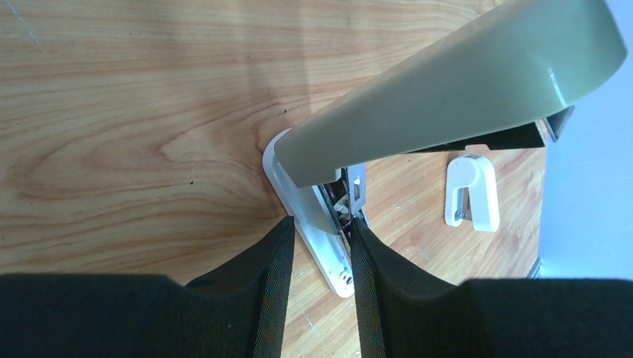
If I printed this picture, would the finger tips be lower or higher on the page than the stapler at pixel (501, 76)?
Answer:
lower
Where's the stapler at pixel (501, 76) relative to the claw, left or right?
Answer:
right
